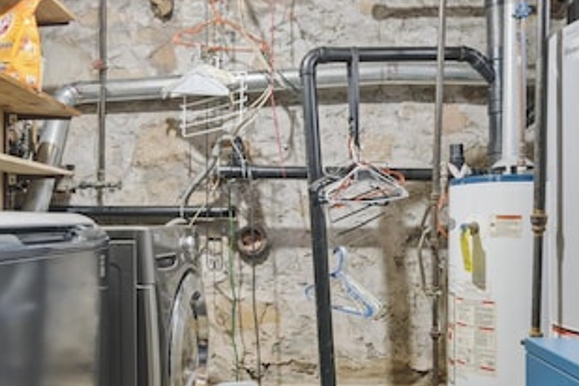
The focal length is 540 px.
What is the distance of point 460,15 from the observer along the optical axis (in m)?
2.82

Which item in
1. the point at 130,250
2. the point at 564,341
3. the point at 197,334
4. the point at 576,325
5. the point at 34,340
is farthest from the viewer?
the point at 197,334

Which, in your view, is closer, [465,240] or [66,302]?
[66,302]

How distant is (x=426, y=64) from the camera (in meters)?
2.62

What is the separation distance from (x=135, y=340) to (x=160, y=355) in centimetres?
11

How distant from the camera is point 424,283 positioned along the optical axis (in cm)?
271

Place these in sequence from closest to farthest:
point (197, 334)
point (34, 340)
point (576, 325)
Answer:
point (34, 340) < point (576, 325) < point (197, 334)

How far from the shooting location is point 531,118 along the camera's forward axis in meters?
2.26

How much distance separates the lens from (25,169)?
2.27m

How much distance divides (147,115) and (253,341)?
1.30 m

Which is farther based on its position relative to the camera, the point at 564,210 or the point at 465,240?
the point at 465,240

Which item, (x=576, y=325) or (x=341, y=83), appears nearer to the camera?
(x=576, y=325)

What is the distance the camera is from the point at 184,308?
6.80ft

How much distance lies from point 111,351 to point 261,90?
147cm

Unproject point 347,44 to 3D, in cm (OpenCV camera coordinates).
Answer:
(30, -77, 287)

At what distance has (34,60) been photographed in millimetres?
2091

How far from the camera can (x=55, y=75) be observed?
2927 millimetres

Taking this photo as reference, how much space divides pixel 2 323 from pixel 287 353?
196cm

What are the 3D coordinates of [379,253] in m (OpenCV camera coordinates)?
(0.45, 0.31, 2.75)

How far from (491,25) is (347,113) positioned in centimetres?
77

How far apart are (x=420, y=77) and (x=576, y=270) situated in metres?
1.47

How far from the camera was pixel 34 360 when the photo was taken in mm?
1067

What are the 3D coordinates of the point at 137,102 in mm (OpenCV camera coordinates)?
(-792, -468, 2866)
